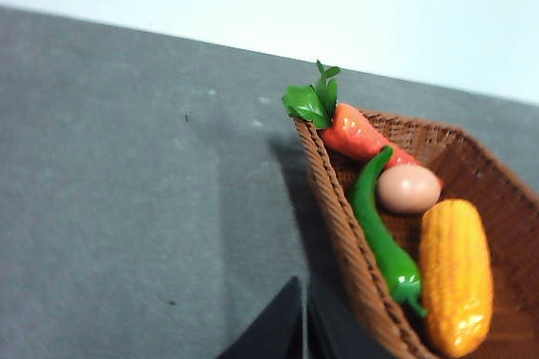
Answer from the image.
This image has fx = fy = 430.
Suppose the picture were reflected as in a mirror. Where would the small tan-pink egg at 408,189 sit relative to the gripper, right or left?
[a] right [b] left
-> b
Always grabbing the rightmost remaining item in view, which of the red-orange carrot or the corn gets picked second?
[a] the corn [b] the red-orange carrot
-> b
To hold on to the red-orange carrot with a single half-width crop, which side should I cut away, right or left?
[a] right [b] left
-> b
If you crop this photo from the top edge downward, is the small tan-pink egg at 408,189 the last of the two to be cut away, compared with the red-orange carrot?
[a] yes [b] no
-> a
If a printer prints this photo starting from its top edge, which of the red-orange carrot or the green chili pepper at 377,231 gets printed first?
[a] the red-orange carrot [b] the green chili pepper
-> a
